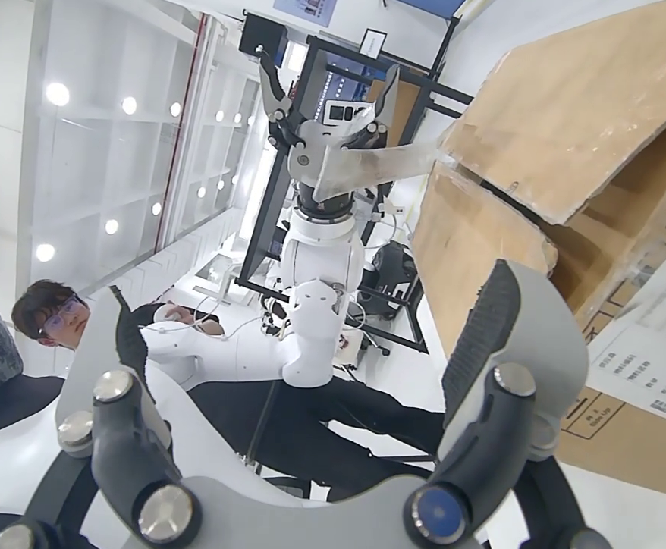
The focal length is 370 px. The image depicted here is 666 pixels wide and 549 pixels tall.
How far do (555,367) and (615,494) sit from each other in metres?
0.31

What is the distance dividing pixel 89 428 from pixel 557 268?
0.21m

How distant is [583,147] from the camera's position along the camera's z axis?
179mm

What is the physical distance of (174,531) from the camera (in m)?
0.05

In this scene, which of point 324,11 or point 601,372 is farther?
point 324,11

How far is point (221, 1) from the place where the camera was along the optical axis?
11.357 ft

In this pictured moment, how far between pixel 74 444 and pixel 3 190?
4.58 m

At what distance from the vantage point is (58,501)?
69 mm

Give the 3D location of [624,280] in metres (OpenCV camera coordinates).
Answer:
(0.129, 0.004, 0.162)

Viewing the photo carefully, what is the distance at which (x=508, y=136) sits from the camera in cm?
26.8

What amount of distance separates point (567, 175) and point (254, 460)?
1016 mm

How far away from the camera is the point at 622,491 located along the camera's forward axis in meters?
0.29

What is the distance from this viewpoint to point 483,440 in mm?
71

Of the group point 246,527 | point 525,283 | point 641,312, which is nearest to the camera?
point 246,527

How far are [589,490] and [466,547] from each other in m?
0.35

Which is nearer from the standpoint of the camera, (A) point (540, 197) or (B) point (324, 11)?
(A) point (540, 197)

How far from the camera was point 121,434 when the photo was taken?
0.07 meters

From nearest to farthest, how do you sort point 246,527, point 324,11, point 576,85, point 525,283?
point 246,527 < point 525,283 < point 576,85 < point 324,11

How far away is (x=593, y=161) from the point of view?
16.3cm

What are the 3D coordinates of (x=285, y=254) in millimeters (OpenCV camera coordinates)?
(-58, -21, 441)

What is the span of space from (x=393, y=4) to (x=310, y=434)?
3870 millimetres

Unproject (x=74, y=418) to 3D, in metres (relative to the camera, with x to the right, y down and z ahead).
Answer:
(-0.055, 0.031, 0.079)

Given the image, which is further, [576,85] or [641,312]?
[576,85]
